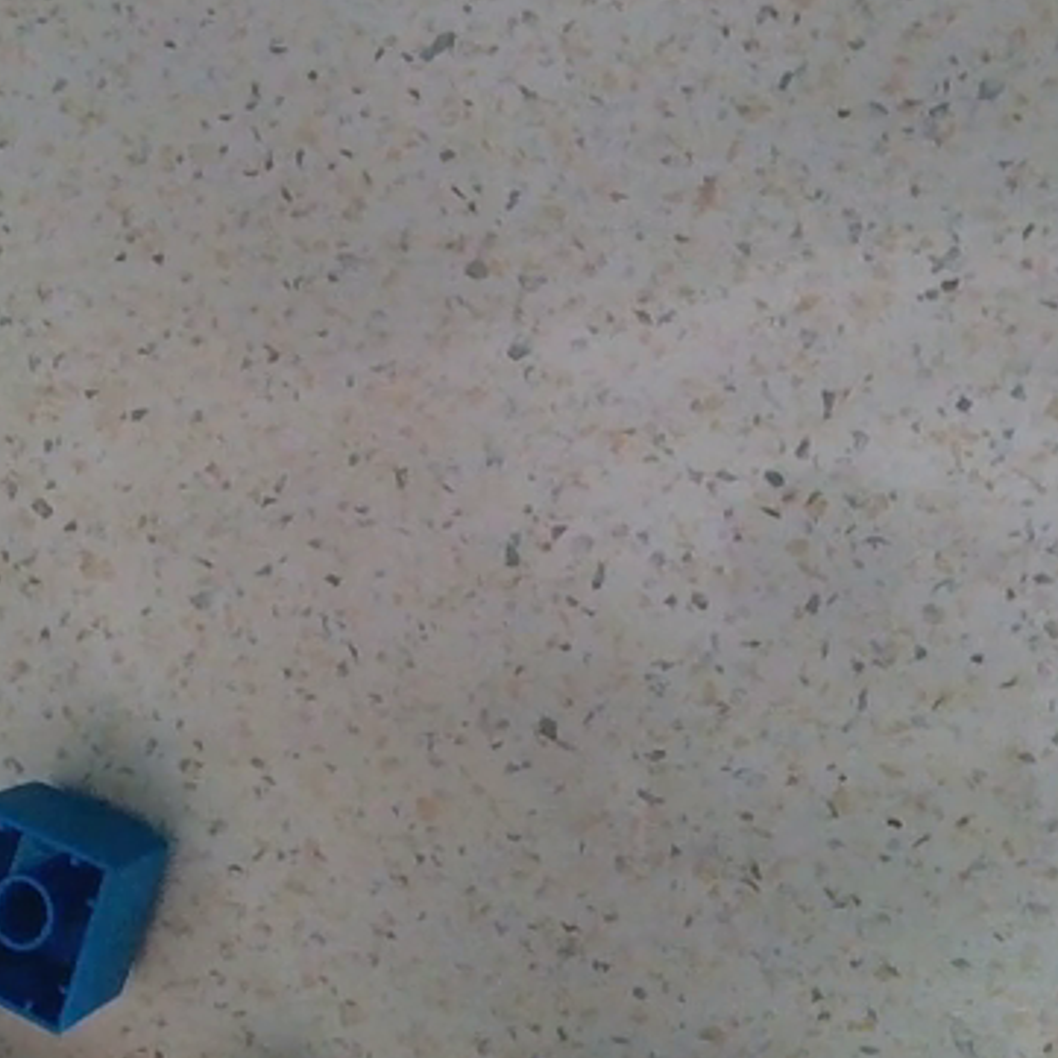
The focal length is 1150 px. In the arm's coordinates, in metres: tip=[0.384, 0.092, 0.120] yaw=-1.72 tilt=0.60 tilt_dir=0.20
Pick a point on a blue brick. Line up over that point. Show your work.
Blue brick: pixel (57, 871)
Spot straight below the gripper: (674, 744)
Gap right in the picture ≈ -0.106 m
Gap up in the picture ≈ -0.022 m
Picture right, in the arm's axes = (cos(yaw), sin(yaw)) = (cos(-1.72), sin(-1.72)) = (-0.149, -0.989)
Picture up, in the arm's axes = (-sin(yaw), cos(yaw)) = (0.989, -0.149)
Move = gap right × picture right + gap up × picture up = -0.106 × (-0.149, -0.989) + (-0.022) × (0.989, -0.149) = (-0.006, 0.108) m
Goal = tip + move = (0.384, 0.092) + (-0.006, 0.108) = (0.378, 0.200) m
Distance to move = √((-0.006)² + 0.108²) = 0.108 m
Lined up before moving (within 0.02 m)? 0.108 ≥ 0.02, so no
